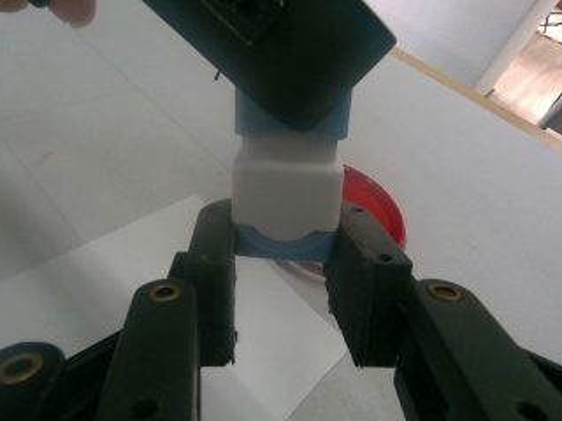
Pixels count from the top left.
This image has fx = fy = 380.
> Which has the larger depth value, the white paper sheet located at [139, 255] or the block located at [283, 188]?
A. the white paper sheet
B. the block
A
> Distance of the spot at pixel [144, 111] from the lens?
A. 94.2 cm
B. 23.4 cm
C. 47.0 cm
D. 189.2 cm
B
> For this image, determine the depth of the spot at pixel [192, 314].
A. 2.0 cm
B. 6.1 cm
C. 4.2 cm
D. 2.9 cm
B
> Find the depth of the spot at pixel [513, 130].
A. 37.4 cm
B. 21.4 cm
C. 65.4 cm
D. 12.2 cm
A
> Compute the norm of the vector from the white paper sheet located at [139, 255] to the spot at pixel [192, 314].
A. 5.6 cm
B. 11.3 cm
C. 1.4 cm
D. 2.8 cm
B
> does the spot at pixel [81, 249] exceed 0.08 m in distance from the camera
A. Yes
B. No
A
